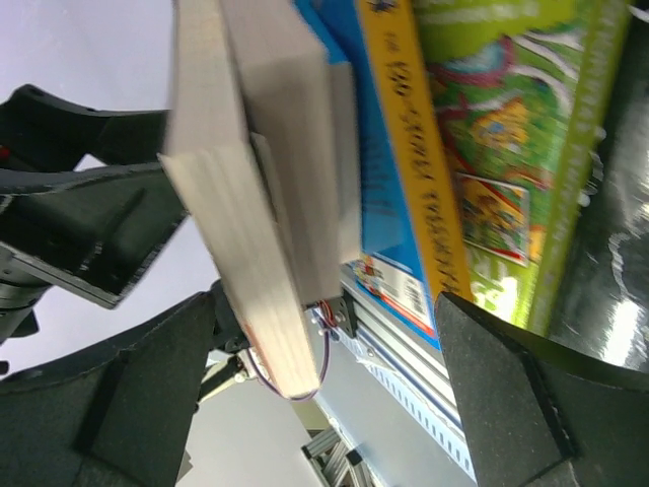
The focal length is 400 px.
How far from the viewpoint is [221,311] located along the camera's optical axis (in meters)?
0.460

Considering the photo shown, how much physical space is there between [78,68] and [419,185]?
60.2 centimetres

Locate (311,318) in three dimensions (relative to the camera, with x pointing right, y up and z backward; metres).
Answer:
(-0.027, -0.111, -0.631)

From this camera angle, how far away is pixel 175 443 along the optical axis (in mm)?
112

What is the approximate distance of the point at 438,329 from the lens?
0.148 m

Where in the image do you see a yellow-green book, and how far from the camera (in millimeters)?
(507, 132), 155 millimeters

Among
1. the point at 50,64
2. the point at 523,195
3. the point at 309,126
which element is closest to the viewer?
the point at 309,126

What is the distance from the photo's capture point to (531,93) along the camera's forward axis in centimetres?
14.0

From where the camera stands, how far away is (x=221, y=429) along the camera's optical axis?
237.7 cm

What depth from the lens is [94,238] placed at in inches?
7.34

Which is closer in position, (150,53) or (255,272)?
(255,272)

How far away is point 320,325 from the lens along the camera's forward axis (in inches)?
23.62

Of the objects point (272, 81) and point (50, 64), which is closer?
point (272, 81)

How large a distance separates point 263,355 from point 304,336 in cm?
2.1

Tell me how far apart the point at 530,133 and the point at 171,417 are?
15.4 cm

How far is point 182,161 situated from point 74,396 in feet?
0.191

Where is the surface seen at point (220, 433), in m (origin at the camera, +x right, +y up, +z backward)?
(-0.648, -1.115, -2.366)

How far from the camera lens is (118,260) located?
19.4 centimetres
